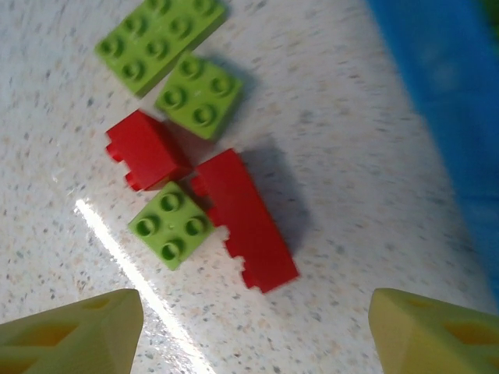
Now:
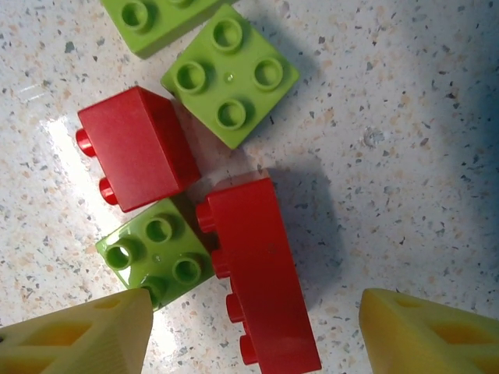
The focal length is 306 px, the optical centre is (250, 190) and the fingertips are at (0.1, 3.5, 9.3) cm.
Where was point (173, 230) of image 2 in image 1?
[179, 201]
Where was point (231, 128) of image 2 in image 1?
[203, 124]
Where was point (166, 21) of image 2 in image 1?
[151, 70]
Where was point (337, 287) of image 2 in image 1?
[311, 231]
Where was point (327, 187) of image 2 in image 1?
[284, 157]
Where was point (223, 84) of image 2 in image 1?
[192, 98]
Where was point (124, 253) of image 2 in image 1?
[147, 226]
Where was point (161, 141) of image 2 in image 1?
[160, 140]
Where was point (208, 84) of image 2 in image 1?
[183, 100]
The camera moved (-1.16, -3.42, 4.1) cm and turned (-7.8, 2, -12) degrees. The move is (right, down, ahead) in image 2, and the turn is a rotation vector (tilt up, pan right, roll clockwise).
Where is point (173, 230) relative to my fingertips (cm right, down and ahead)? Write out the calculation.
Match in image 1: (179, 201)
Lens distortion: small
With the camera's turn undone = (179, 201) rotated by (7.8, -2, 12) degrees = (171, 143)
Shift in y = 143 − 230 = -87 px
Pixels from centre = 143 − 190 = -47 px
Depth = (focal length × move down − pixels from centre × move ahead) / shift = (306 × (-3.42) − (-47) × 4.1) / (-87) = (-1046.52 − (-192.7)) / (-87) = -853.82 / (-87) = 9.8 cm
Right of the camera = (x − centre x) × depth / focal length = (173 − 250) × 9.8 / 306 = -2.5 cm
Down from the camera = (y − centre y) × depth / focal length = (230 − 190) × 9.8 / 306 = 1.3 cm
From the fingertips = (right, down, depth) − fingertips = (-2.5, 1.3, 9.8) − (0.1, 3.5, 9.3) = (-2.6, -2.2, 0.5) cm
Between the fingers? maybe
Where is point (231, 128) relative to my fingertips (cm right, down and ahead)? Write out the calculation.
Match in image 1: (203, 124)
Lens distortion: small
With the camera's turn undone = (203, 124) rotated by (7.8, -2, 12) degrees = (210, 69)
Shift in y = 69 − 128 = -59 px
Pixels from centre = 69 − 190 = -121 px
Depth = (focal length × move down − pixels from centre × move ahead) / shift = (306 × (-3.42) − (-121) × 4.1) / (-59) = (-1046.52 − (-496.1)) / (-59) = -550.42 / (-59) = 9.3 cm
Right of the camera = (x − centre x) × depth / focal length = (231 − 250) × 9.3 / 306 = -0.6 cm
Down from the camera = (y − centre y) × depth / focal length = (128 − 190) × 9.3 / 306 = -1.9 cm
From the fingertips = (right, down, depth) − fingertips = (-0.6, -1.9, 9.3) − (0.1, 3.5, 9.3) = (-0.7, -5.4, 0.0) cm
Between the fingers? no
